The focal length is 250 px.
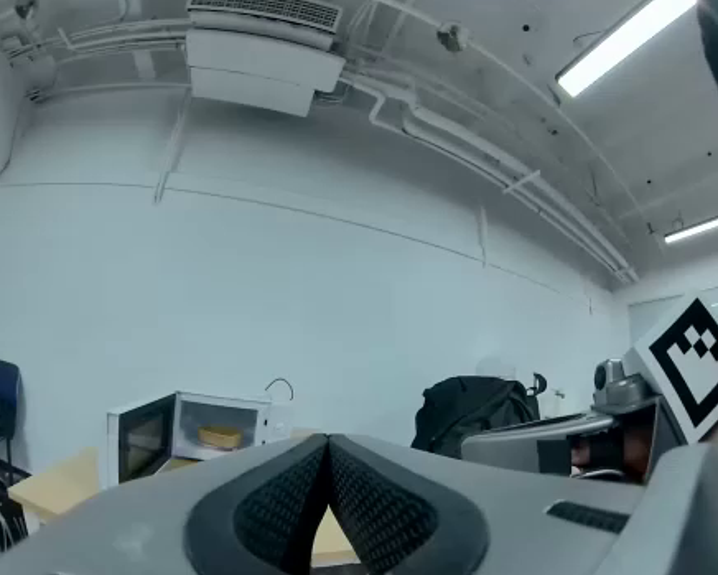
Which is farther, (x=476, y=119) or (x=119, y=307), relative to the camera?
(x=476, y=119)

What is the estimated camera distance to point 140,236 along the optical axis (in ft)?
3.642

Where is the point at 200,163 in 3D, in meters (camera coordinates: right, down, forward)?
(-1.026, -0.861, 1.384)

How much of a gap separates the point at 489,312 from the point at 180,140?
2.746 metres

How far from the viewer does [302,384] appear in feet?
4.298

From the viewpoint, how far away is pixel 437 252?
1.956 metres

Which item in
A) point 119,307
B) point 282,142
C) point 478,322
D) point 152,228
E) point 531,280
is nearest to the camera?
point 119,307

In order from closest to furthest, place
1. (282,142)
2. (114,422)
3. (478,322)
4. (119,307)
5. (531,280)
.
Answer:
(114,422), (119,307), (282,142), (478,322), (531,280)

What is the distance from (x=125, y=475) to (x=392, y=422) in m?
1.461

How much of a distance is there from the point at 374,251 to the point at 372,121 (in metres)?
0.892

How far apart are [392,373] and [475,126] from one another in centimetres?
203.0

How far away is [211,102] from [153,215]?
109.6 cm

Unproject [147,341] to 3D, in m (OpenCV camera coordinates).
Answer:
(-1.109, 0.270, 1.006)

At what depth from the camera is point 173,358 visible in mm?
1049

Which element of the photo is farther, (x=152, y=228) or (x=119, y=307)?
(x=152, y=228)

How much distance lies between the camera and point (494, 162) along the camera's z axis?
1920 mm

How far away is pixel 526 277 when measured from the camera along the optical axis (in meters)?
2.403

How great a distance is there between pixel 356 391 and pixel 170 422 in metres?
1.058

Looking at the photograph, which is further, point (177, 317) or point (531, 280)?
point (531, 280)

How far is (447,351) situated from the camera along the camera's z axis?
69.87 inches

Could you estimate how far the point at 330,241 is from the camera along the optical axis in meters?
1.609

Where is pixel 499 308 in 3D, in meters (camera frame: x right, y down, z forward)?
(1.263, 0.171, 2.129)

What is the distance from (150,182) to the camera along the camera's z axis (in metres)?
1.196
